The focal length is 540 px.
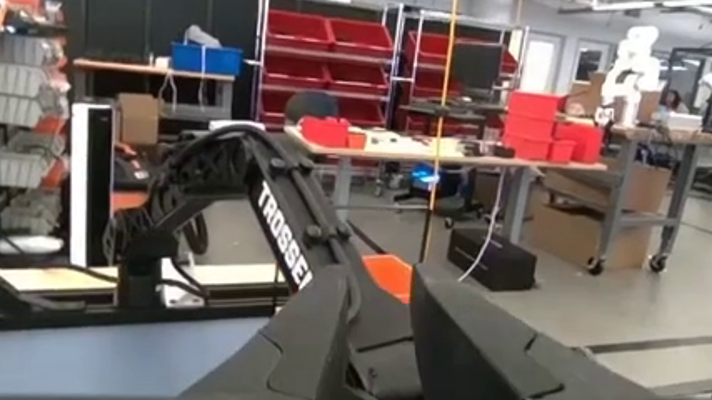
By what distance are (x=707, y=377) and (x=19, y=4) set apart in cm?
352.9

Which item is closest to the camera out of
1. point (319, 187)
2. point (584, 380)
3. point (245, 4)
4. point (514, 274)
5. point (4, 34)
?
point (584, 380)

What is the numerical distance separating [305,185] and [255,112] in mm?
3418

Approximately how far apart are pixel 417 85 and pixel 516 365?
12.892ft

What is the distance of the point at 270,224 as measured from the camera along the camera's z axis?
36.7 centimetres

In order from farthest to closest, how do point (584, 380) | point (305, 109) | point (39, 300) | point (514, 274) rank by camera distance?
point (305, 109) → point (514, 274) → point (39, 300) → point (584, 380)

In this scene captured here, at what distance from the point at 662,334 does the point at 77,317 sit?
9.277 ft

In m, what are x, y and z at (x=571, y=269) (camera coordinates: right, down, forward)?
(1.332, 0.430, 3.430)

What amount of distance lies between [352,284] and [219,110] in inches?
141.30

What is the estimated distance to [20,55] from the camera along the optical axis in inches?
87.67

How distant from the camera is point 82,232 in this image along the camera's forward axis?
7.206 feet

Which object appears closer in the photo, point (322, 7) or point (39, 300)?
point (39, 300)

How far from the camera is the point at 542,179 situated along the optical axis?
12.356ft

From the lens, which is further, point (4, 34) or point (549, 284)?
point (549, 284)

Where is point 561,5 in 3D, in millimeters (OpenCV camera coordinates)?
(1811, -1723, 4840)

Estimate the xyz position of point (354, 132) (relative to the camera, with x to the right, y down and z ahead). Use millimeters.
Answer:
(-12, -336, 2685)

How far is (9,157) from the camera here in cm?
226.7

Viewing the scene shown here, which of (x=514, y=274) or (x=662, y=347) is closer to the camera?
(x=662, y=347)

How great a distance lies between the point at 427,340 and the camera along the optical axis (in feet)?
0.309

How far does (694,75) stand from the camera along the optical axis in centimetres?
479.7

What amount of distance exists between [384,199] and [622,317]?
169.0 cm

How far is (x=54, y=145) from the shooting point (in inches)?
97.05

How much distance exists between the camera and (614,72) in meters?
3.182
